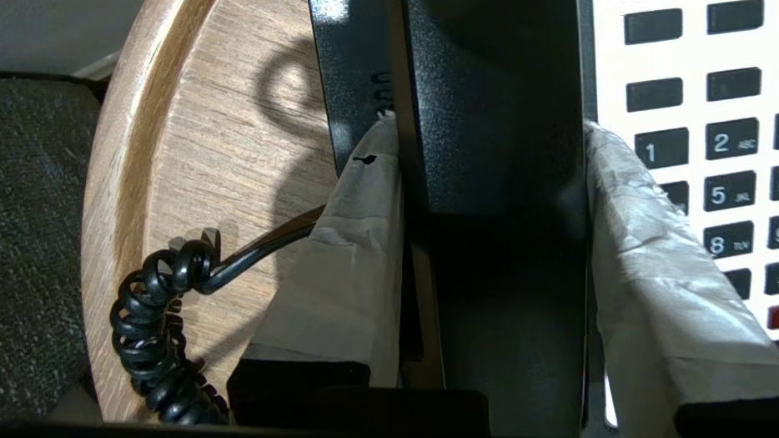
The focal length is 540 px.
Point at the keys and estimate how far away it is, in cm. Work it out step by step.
Pixel: (740, 148)
Edge pixels: (705, 142), (757, 135)
Size in pixels = sqrt((757 - 705)^2 + (142 - 135)^2) = 52 px
Physical size: about 1.5 cm
Distance = focal length * physical size / size in pixels = 540 * 1.5 / 52 = 15.6 cm
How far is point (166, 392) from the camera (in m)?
0.187
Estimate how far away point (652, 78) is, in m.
0.148
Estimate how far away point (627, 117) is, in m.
0.149
